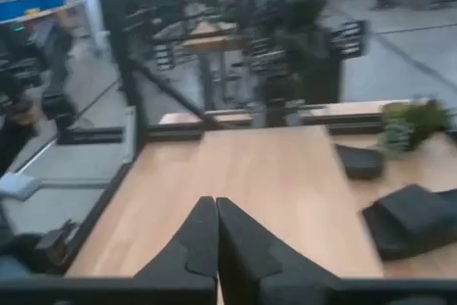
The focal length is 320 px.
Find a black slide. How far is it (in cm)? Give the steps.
Location: (420, 219)
Edges: (428, 191), (445, 244)
Apparent size = √((445 − 428)² + (244 − 191)²) = 56 px
Actual size ≈ 7.8 cm
Distance from the camera = focal length × actual size / apparent size = 320 × 7.8 / 56 = 44.6 cm
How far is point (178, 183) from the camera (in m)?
0.70
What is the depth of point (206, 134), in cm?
55.0
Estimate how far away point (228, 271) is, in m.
0.08
